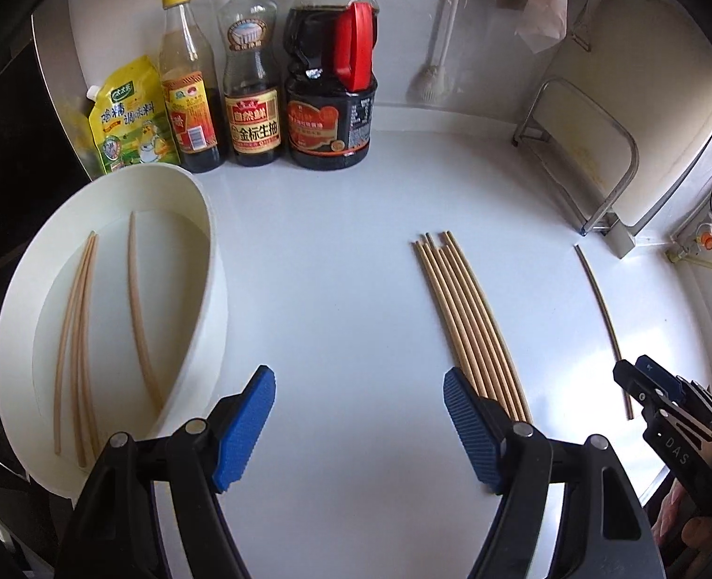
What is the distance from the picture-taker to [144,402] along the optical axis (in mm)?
156

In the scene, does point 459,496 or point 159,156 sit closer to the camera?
point 459,496

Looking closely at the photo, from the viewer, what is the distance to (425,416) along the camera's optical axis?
0.195 m

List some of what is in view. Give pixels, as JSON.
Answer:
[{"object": "white bowl", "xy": [210, 243]}, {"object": "yellow pouch", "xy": [130, 118]}]

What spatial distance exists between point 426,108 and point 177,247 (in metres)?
0.373

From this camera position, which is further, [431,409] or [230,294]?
[230,294]

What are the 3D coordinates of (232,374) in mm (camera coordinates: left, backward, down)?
(95, -199, 64)

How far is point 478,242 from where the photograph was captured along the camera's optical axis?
28.2cm

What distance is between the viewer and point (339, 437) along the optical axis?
184 mm

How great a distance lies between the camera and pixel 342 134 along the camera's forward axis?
0.274 m

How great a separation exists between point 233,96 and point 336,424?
0.320m

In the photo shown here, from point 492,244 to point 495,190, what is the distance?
102 millimetres

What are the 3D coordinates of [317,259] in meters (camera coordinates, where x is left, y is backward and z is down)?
(0.035, -0.255, -0.026)

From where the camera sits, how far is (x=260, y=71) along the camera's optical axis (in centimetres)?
21.8

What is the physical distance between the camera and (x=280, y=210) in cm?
28.1

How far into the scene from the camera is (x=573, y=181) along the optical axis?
34.6 cm

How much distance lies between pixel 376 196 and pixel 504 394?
233 mm

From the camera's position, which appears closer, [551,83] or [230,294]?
[230,294]
